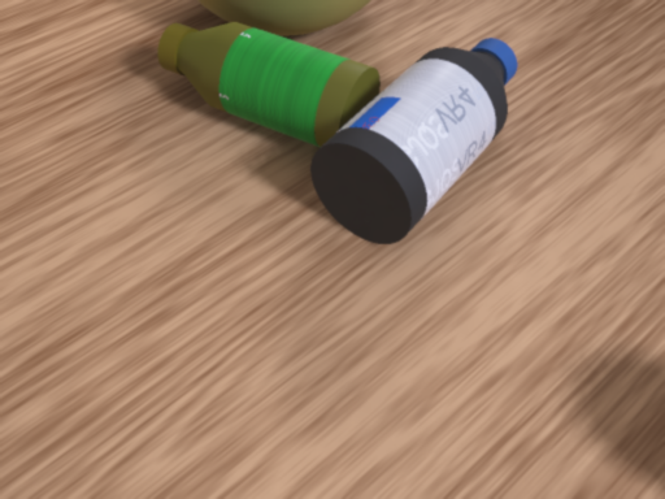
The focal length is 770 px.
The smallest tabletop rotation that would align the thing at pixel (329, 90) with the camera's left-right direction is 29°.
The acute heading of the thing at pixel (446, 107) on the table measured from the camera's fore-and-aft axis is 36°.
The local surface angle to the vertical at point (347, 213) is 0°.
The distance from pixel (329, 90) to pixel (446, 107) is 6.8 cm.
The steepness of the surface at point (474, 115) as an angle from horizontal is 53°.
